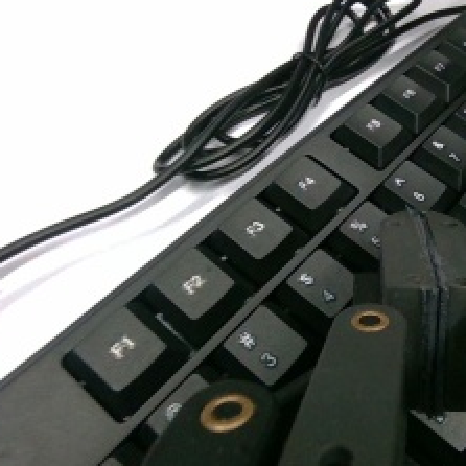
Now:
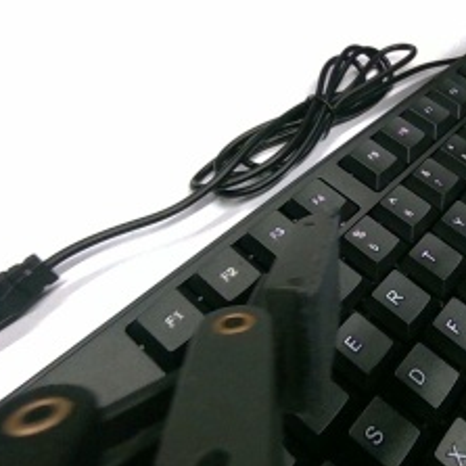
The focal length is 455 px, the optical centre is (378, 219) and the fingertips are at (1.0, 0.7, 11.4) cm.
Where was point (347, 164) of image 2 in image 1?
[342, 136]
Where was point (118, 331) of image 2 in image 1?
[51, 363]
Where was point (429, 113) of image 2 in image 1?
[440, 71]
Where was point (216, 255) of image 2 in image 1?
[177, 260]
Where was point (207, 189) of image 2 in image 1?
[172, 171]
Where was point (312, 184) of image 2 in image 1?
[298, 164]
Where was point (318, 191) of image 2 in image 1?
[306, 171]
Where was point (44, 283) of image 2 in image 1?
out of view
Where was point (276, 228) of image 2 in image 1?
[254, 222]
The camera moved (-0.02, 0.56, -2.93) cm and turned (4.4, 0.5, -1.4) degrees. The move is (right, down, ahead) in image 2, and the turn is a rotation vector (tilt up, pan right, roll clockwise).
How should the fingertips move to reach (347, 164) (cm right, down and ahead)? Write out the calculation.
Match in image 1: (342, 136)
Lens distortion: small
Without the rotation = (342, 136) rotated by (-4.4, -0.5, 1.4) degrees = (340, 171)
Shift in x = 340 - 347 = -7 px, too small to triangulate
Depth ~ 16.7 cm
Right of the camera = (x - centre x) * depth / focal length = (347 - 378) * 16.7 / 455 = -1.1 cm
Down from the camera = (y - centre y) * depth / focal length = (164 - 219) * 16.7 / 455 = -2.0 cm
From the fingertips = (right, down, depth) - fingertips = (-1.1, -2.0, 16.7) - (1.0, 0.7, 11.4) = (-2.1, -2.7, 5.3) cm
Is that point where the fingertips would close? no
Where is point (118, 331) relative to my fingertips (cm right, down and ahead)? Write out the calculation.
Match in image 1: (51, 363)
Lens distortion: small
Without the rotation = (51, 363) rotated by (-4.4, -0.5, 1.4) degrees = (32, 395)
Shift in x = 32 - 118 = -86 px
Pixels from centre = 32 - 378 = -346 px
Depth = (focal length * move right - pixels from centre * move ahead) / shift = (455 * (-0.02) - (-346) * (-2.93)) / (-86) = (-9.1 - 1013.78) / (-86) = -1022.88 / (-86) = 11.9 cm
Right of the camera = (x - centre x) * depth / focal length = (118 - 378) * 11.9 / 455 = -6.8 cm
Down from the camera = (y - centre y) * depth / focal length = (331 - 219) * 11.9 / 455 = 2.9 cm
From the fingertips = (right, down, depth) - fingertips = (-6.8, 2.9, 11.9) - (1.0, 0.7, 11.4) = (-7.8, 2.2, 0.5) cm
Is that point where the fingertips would close? no
